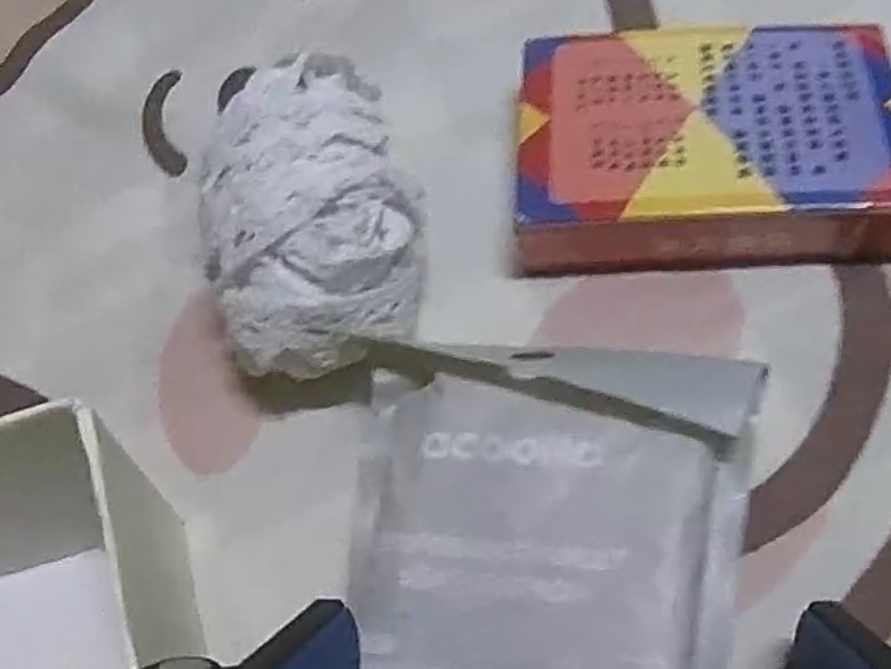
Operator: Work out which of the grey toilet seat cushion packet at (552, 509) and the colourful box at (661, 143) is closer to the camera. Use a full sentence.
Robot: Looking at the grey toilet seat cushion packet at (552, 509) and the colourful box at (661, 143), what sits nearer the lens is the grey toilet seat cushion packet.
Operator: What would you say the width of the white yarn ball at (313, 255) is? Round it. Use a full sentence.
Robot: Side to side, the width of the white yarn ball at (313, 255) is about 5 cm.
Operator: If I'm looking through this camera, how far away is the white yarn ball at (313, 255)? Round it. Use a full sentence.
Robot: The camera is separated from the white yarn ball at (313, 255) by 19 cm.
